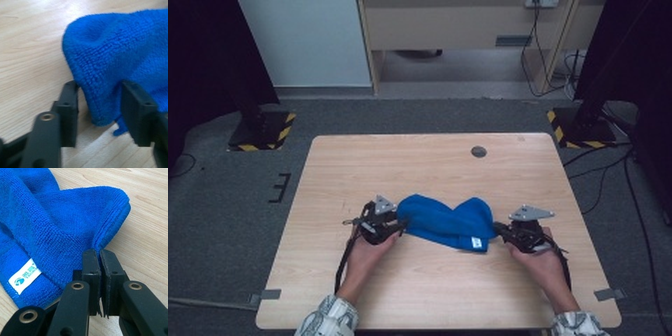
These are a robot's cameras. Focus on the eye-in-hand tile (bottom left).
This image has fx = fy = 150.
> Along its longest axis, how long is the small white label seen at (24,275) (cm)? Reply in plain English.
My estimate is 3 cm.
